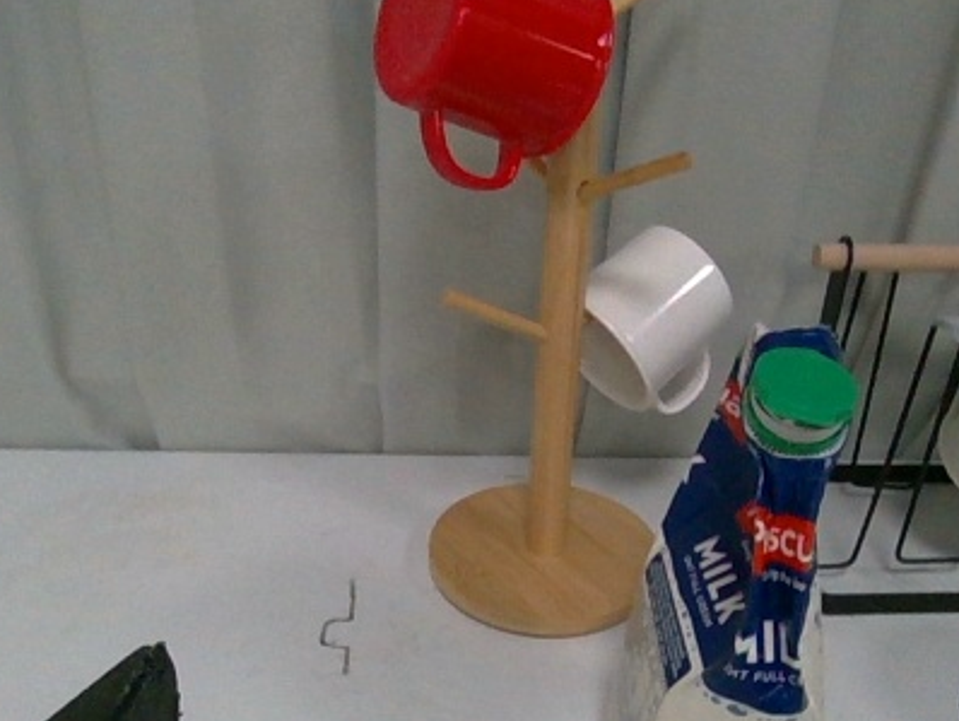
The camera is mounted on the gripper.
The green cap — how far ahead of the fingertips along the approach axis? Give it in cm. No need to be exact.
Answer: 16 cm
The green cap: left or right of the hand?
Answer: right
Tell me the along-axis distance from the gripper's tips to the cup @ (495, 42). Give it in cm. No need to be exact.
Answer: 29 cm
